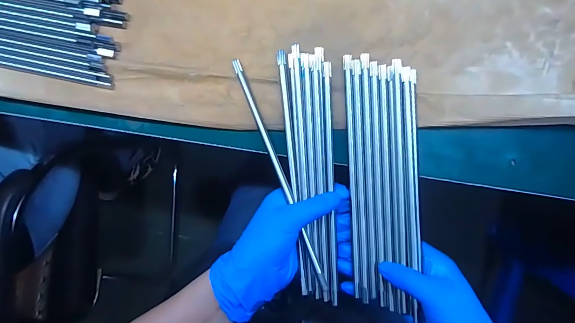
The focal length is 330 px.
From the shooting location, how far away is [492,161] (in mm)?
319

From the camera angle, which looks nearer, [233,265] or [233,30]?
[233,265]

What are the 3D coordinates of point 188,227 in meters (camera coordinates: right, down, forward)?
(-0.343, 0.229, 1.150)

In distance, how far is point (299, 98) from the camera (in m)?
0.321

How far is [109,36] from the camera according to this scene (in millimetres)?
344

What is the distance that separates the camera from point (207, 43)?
0.337 m

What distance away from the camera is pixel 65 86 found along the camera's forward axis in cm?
34.8

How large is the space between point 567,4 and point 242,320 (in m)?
0.404

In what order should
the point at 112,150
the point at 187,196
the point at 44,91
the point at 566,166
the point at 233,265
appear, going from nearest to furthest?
1. the point at 233,265
2. the point at 566,166
3. the point at 44,91
4. the point at 112,150
5. the point at 187,196

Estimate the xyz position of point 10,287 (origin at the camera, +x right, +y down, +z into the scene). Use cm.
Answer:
(-44.6, 20.2, 53.5)

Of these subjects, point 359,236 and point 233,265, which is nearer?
point 233,265

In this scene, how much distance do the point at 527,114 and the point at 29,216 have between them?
29.45 inches

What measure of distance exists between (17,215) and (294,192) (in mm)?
503

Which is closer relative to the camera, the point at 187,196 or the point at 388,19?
the point at 388,19

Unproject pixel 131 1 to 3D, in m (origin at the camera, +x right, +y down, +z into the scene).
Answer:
(-0.164, -0.168, 0.350)

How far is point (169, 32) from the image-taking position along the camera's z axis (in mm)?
337

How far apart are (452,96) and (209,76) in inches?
9.28

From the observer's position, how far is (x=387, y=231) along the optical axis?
322mm

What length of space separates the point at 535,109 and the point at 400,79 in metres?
0.113

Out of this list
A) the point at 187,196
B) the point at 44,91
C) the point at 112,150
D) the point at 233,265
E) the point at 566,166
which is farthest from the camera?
the point at 187,196

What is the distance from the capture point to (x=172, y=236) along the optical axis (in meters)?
1.135

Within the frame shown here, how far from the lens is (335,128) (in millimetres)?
330

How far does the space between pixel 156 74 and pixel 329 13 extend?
7.39 inches
